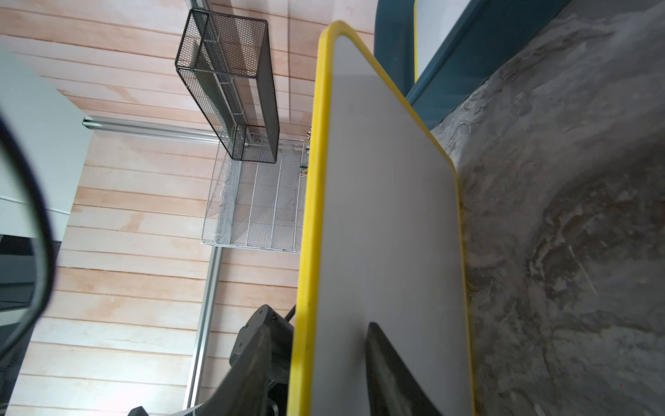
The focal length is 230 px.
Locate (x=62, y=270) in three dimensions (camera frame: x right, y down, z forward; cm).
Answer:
(-76.2, 18.3, 69.0)

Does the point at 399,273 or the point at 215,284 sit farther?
the point at 215,284

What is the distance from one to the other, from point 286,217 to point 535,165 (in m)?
0.592

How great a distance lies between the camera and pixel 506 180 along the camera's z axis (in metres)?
0.187

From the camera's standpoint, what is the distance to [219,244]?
64.6cm

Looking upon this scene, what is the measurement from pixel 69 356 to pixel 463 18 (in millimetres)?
1071

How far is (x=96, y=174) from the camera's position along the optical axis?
29.46 inches

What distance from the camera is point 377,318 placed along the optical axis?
10.6 centimetres

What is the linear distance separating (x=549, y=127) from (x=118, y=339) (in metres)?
0.987

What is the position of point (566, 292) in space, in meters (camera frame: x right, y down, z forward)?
(0.148, 0.049, 0.139)

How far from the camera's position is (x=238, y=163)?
694 mm

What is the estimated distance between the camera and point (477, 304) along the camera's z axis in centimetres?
20.7

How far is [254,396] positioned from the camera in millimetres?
72

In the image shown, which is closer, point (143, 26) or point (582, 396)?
point (582, 396)

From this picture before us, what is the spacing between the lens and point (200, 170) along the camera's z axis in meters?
0.781

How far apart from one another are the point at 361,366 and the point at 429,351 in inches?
3.18
